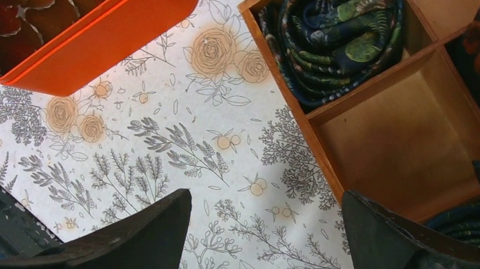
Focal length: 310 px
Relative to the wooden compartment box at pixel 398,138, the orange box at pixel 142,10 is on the left in the image.
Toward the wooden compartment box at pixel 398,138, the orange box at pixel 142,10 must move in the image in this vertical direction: down.
